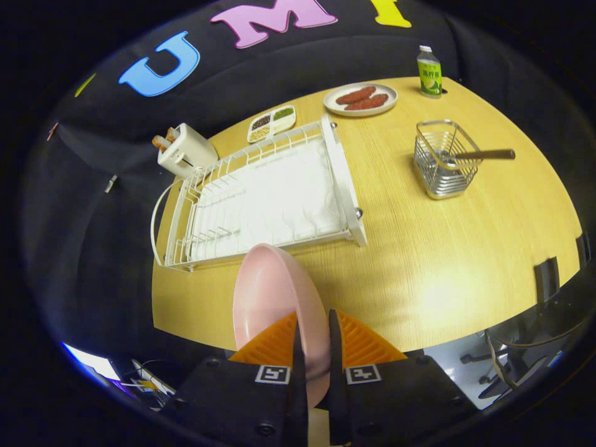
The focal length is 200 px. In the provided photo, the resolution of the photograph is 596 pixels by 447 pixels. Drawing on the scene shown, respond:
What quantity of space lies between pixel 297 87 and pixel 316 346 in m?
0.801

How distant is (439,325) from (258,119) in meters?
0.738

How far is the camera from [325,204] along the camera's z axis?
1.116 feet

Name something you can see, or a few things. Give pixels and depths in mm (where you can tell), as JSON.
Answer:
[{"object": "white wire dish rack", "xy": [266, 198]}, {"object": "green label", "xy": [429, 72]}, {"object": "cream toaster", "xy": [185, 151], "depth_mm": 446}, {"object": "square metal wire basket", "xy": [444, 160]}, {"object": "spoon", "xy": [480, 155], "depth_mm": 148}, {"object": "wood-grain bench", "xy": [446, 261], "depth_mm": 225}]

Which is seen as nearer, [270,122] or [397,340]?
[397,340]

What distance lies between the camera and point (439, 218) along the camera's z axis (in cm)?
25.4

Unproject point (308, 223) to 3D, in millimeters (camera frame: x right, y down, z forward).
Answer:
(17, 0, 339)

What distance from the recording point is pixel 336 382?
59 millimetres

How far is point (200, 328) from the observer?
1.164 feet

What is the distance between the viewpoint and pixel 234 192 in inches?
17.80

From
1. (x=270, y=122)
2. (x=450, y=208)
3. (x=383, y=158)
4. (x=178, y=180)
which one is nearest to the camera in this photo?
(x=450, y=208)

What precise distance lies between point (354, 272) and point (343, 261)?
0.086 feet

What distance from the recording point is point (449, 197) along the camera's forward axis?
0.839 feet

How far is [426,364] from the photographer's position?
2.03 inches

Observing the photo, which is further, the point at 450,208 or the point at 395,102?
the point at 395,102

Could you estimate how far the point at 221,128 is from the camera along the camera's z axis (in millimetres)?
701

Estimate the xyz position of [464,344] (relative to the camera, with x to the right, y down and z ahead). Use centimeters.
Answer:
(67.9, 58.2, 47.3)

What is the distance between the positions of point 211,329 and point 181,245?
0.240 metres
